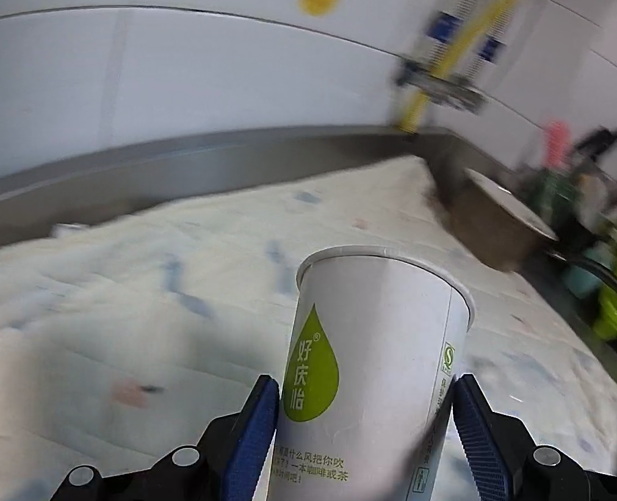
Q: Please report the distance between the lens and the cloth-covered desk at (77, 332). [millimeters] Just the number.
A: 239
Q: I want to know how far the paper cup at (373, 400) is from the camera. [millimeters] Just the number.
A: 93
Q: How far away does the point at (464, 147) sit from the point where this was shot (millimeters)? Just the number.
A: 678
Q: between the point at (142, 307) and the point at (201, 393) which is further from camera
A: point at (142, 307)
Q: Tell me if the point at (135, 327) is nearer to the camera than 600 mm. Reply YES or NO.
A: YES
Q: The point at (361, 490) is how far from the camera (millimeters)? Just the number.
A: 83
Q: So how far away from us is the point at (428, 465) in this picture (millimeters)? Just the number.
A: 93
